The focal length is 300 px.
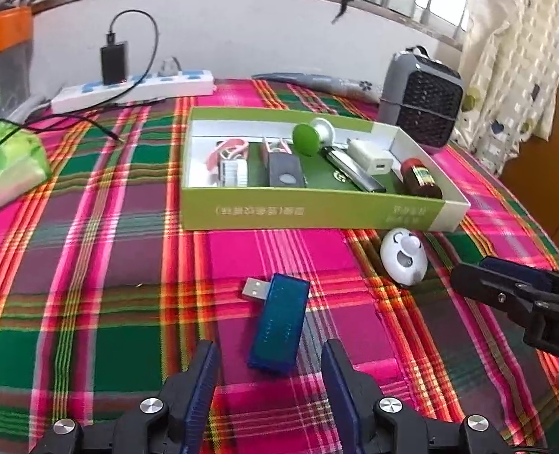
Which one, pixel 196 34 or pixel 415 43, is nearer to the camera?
pixel 196 34

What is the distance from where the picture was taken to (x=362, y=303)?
0.175 m

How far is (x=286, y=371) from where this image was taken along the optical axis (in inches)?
5.34

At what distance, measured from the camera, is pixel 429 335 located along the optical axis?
165 millimetres

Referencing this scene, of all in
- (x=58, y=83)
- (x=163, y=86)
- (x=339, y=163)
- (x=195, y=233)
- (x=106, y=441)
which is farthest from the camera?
(x=58, y=83)

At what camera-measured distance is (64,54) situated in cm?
44.2

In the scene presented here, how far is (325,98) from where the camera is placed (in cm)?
49.1

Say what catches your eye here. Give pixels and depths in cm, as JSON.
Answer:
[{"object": "white power strip", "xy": [138, 91], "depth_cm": 37.3}, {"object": "blue USB stick", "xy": [278, 323], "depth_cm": 13.9}, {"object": "green-and-white tray", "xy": [317, 213], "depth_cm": 20.6}]

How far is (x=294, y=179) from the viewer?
219 mm

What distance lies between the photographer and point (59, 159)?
247 mm

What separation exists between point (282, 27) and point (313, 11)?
0.273 feet

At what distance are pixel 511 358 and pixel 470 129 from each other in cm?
65.1

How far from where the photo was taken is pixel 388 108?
34.2 cm

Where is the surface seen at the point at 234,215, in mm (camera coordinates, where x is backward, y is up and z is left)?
(-194, 8, 29)

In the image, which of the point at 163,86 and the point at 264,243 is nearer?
the point at 264,243

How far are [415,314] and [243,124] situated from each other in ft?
0.773

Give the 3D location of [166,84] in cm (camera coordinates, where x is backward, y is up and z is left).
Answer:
(-38.3, 21.1, 15.7)

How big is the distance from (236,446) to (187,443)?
0.058 meters
